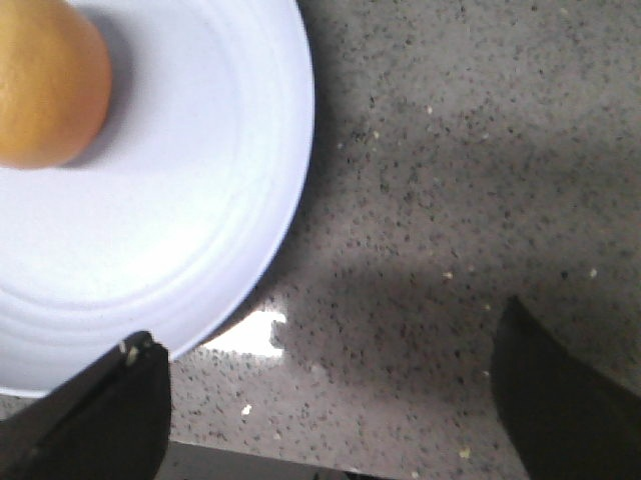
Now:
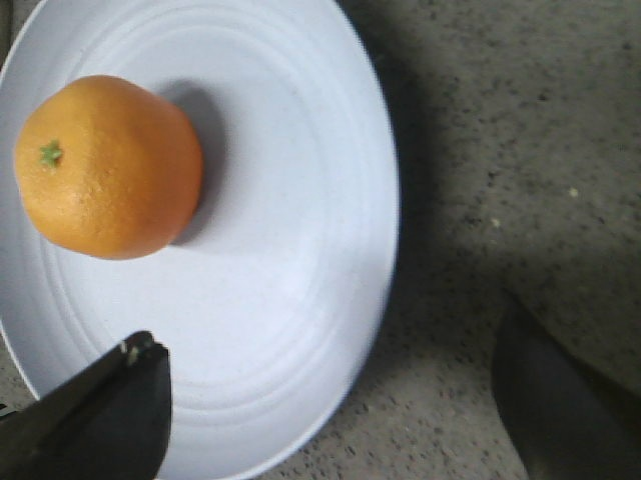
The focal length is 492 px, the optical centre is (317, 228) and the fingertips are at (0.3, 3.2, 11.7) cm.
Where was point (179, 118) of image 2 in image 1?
[96, 32]
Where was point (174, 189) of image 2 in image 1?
[93, 93]
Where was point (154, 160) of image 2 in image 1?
[78, 58]
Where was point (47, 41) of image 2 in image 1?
out of view
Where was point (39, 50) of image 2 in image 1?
out of view
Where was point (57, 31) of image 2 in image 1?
out of view
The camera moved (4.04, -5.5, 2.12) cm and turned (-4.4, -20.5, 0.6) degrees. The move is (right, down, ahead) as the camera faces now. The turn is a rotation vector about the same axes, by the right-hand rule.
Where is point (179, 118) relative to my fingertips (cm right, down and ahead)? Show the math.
Match in image 1: (96, 32)
Lens distortion: small
Corrected for the turn = (96, 32) rotated by (4.4, 20.5, -0.6) degrees = (280, 8)
Disparity in y = 8 − 118 = -110 px
Pixels from centre = 8 − 228 = -220 px
Depth = (focal length × move down − pixels from centre × move ahead) / disparity = (492 × (-5.5) − (-220) × 2.12) / (-110) = (-2706 − (-466.4)) / (-110) = -2239.6 / (-110) = 20.4 cm
Right of the camera = (x − centre x) × depth / focal length = (179 − 317) × 20.4 / 492 = -5.7 cm
Down from the camera = (y − centre y) × depth / focal length = (118 − 228) × 20.4 / 492 = -4.6 cm
From the fingertips = (right, down, depth) − fingertips = (-5.7, -4.6, 20.4) − (0.3, 3.2, 11.7) = (-6.0, -7.8, 8.7) cm
Between the fingers? no
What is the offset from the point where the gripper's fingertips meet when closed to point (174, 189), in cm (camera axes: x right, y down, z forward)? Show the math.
Match in image 1: (93, 93)
Lens distortion: small
Corrected for the turn = (93, 93) rotated by (4.4, 20.5, -0.6) degrees = (279, 67)
Disparity in y = 67 − 189 = -122 px
Pixels from centre = 67 − 228 = -161 px
Depth = (focal length × move down − pixels from centre × move ahead) / disparity = (492 × (-5.5) − (-161) × 2.12) / (-122) = (-2706 − (-341.32)) / (-122) = -2364.68 / (-122) = 19.4 cm
Right of the camera = (x − centre x) × depth / focal length = (174 − 317) × 19.4 / 492 = -5.6 cm
Down from the camera = (y − centre y) × depth / focal length = (189 − 228) × 19.4 / 492 = -1.5 cm
From the fingertips = (right, down, depth) − fingertips = (-5.6, -1.5, 19.4) − (0.3, 3.2, 11.7) = (-5.9, -4.7, 7.7) cm
Between the fingers? no
